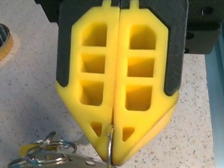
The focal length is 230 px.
1. camera to the surface at (x=111, y=9) distance pls
Give it in cm. Answer in JSON.
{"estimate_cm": 9.4}
2. What is the depth value of the surface at (x=202, y=29) in cm? Answer in JSON.
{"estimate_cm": 13.3}
3. Measure the surface at (x=101, y=52) to the surface at (x=142, y=34), straight line. Give it in cm. Answer in JSON.
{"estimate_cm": 1.8}
